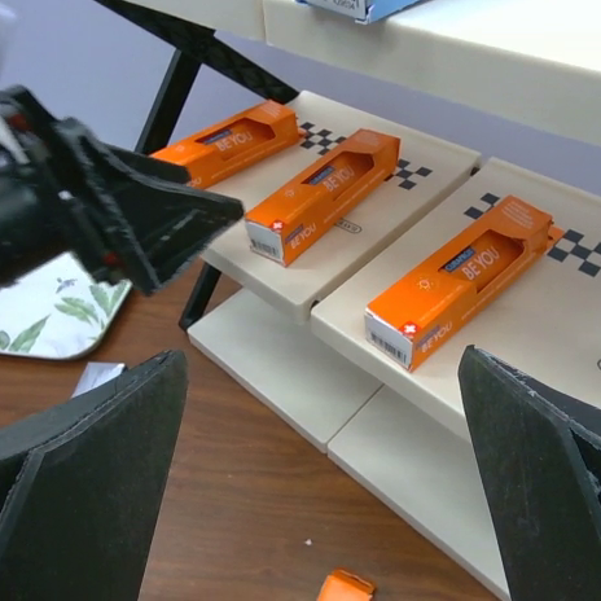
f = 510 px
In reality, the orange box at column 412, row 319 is 4.9cm wide.
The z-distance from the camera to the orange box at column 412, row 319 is 29.7cm.
